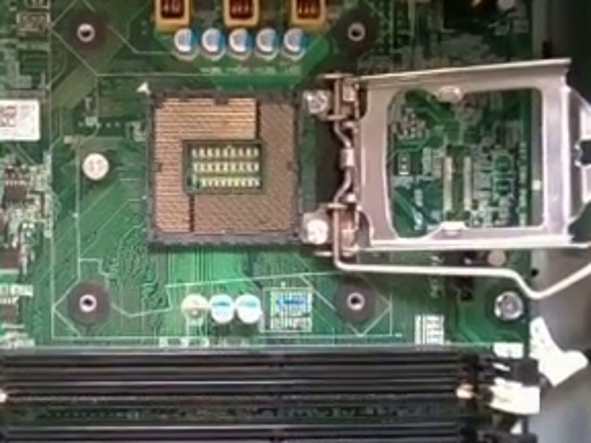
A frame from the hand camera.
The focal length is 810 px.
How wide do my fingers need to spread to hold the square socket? 1.6 inches
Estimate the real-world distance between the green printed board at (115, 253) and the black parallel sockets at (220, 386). 1.9 inches
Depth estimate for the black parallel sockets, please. 8.8 inches
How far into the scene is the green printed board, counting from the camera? 9.0 inches
